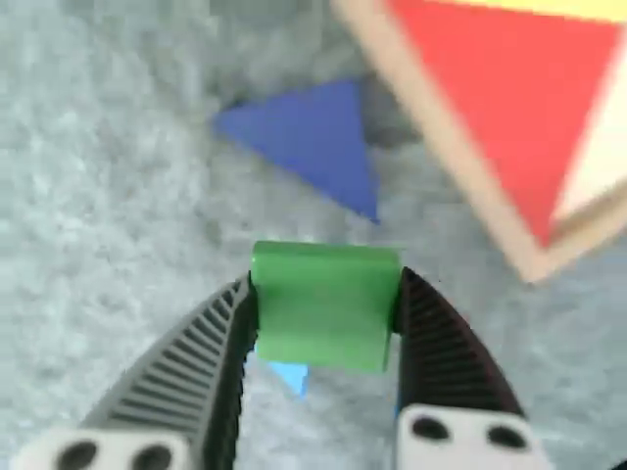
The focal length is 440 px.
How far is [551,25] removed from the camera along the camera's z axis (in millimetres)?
118

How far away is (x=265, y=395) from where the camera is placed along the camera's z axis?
18.2 cm

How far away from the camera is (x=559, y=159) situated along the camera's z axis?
0.442 feet

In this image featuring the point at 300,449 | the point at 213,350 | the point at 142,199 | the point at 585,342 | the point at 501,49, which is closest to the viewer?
the point at 213,350

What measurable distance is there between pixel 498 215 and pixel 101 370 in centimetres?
16.0

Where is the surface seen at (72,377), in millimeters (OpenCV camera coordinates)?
(-94, 60, 182)

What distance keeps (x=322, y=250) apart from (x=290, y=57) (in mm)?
55

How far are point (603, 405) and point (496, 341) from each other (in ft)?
0.217

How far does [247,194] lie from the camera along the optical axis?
0.144 meters

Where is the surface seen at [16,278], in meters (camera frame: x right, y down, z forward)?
(-0.104, 0.017, 0.161)

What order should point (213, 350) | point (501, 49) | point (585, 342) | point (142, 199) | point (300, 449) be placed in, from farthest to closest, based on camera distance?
point (300, 449), point (585, 342), point (142, 199), point (501, 49), point (213, 350)

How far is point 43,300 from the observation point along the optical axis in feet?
0.542

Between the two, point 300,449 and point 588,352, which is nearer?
point 588,352

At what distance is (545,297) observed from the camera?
16.2 centimetres

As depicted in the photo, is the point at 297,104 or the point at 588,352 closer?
the point at 297,104

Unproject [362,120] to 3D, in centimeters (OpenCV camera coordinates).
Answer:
(1.8, -3.3, 13.3)

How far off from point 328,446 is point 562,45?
0.173m

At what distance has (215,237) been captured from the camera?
0.497 feet

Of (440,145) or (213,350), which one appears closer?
(213,350)

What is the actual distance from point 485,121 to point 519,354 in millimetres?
96

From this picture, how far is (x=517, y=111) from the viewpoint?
12.8 cm

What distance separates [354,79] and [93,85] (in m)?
0.075

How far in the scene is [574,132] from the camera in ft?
0.430
